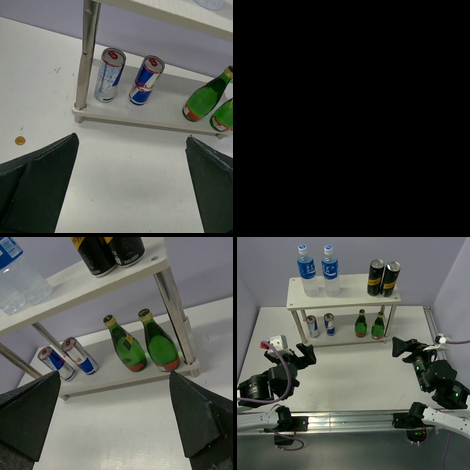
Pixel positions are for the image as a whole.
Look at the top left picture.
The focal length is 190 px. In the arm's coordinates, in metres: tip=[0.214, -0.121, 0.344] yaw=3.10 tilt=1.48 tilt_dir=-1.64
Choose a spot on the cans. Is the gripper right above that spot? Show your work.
Cans: at (108, 75)
Going straight down, the gripper lands at: (85, 206)
Error right in the picture ≈ -0.007 m, after correcting for the viewing angle (in raw pixels, the point is right of the landing spot)
Error up in the picture ≈ 0.243 m
Picture right, in the arm's axes = (cos(yaw), sin(yaw)) = (cos(3.10), sin(3.10)) = (-0.999, 0.042)
Picture up, in the arm's axes = (-sin(yaw), cos(yaw)) = (-0.042, -0.999)
Move = error right × picture right + error up × picture up = -0.007 × (-0.999, 0.042) + 0.243 × (-0.042, -0.999) = (-0.003, -0.243) m
Target = tip + move = (0.214, -0.121) + (-0.003, -0.243) = (0.211, -0.364) m
Length of the move = √((-0.003)² + (-0.243)²) = 0.243 m
Lined up (within 0.02 m)? 0.243 ≥ 0.02, so no
